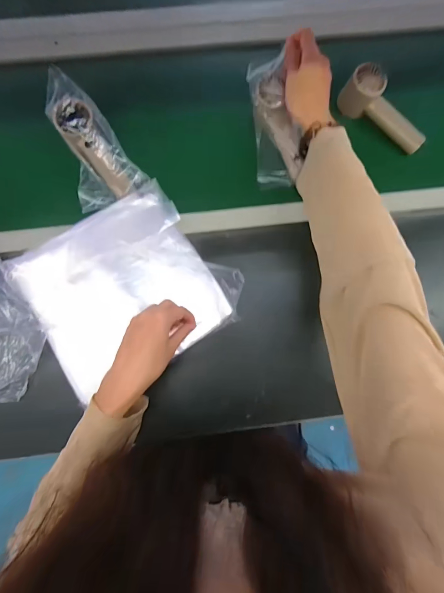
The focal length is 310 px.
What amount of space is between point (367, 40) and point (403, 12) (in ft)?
0.288

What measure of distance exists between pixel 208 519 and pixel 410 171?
91.8 centimetres

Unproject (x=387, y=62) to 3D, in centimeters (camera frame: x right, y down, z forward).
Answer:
(40.0, -56.4, 75.4)

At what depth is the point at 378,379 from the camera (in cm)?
28.1

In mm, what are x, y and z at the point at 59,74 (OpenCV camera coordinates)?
(-226, -309, 436)

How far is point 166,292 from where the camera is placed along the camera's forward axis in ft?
1.499

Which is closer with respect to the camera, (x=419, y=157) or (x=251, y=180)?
(x=251, y=180)

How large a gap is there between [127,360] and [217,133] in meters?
0.370

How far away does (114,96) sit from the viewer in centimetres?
48.0

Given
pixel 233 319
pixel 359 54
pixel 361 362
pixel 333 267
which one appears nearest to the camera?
pixel 361 362

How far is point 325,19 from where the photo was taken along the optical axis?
0.780 metres

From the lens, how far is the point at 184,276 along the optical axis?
0.471 meters

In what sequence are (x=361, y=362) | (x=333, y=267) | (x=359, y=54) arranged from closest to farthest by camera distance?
(x=361, y=362) < (x=333, y=267) < (x=359, y=54)

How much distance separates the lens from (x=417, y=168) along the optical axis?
81.5cm

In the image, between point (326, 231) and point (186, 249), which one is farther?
point (186, 249)

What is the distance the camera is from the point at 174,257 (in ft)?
1.547

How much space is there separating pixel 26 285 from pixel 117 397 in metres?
0.238

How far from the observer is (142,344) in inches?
14.67

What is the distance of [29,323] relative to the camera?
45.6 centimetres

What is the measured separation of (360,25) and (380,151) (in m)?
0.301

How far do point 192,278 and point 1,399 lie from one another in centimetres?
31.8

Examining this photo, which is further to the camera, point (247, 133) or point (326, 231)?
point (247, 133)

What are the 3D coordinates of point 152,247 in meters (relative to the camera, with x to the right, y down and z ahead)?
(-0.103, -0.071, 0.460)
